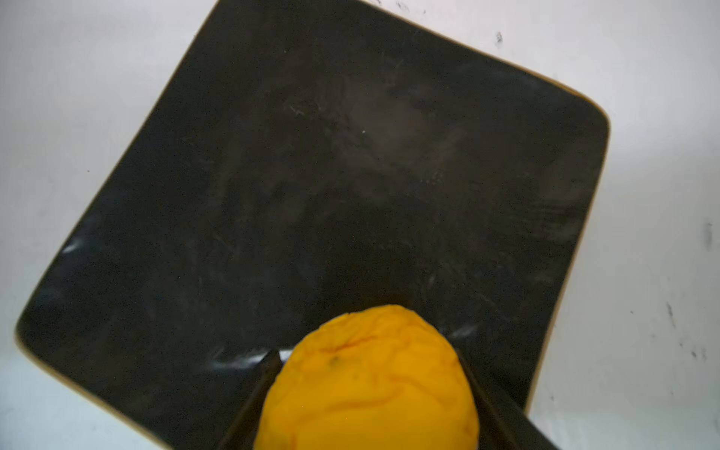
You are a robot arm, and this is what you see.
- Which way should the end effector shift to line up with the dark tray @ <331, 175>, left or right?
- The dark tray @ <331, 175> lies to the gripper's left.
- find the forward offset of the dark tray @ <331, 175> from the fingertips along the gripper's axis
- Projected onto the approach axis, the distance from the fingertips to the dark tray @ <331, 175> comes to 2.3 inches.
